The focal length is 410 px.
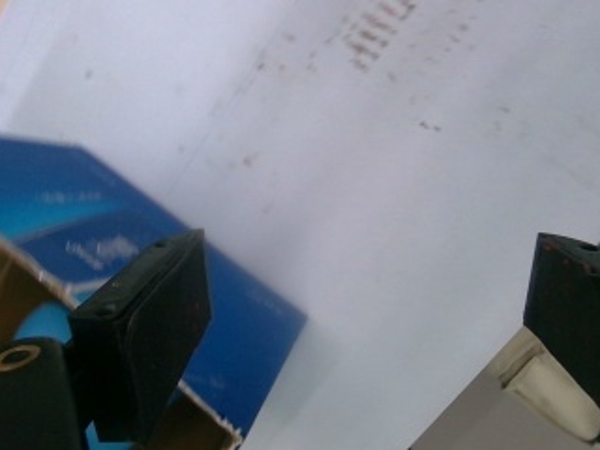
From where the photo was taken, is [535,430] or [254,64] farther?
[535,430]

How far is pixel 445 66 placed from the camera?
319mm

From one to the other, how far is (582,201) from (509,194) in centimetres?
5.9

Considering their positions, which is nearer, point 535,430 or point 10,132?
point 10,132

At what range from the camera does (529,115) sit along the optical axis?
12.37 inches

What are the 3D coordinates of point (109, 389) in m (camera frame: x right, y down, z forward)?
(-0.031, 0.027, 0.069)

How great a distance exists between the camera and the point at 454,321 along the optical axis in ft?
1.117

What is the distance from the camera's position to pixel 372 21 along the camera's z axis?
32.3 centimetres

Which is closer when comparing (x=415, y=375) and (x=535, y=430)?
(x=415, y=375)

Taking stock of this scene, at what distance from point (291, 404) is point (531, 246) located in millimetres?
249

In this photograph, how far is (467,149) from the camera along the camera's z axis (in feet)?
1.064

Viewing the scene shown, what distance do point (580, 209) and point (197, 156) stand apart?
0.320 metres

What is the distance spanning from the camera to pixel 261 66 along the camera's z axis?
33.3cm

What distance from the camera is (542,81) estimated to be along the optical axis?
1.016 feet

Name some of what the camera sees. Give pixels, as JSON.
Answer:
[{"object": "blue box", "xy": [117, 244]}]

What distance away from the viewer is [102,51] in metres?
0.351

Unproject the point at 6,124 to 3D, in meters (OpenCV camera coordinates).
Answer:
(-0.257, -0.088, 0.373)

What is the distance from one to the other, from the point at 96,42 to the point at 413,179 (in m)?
0.289
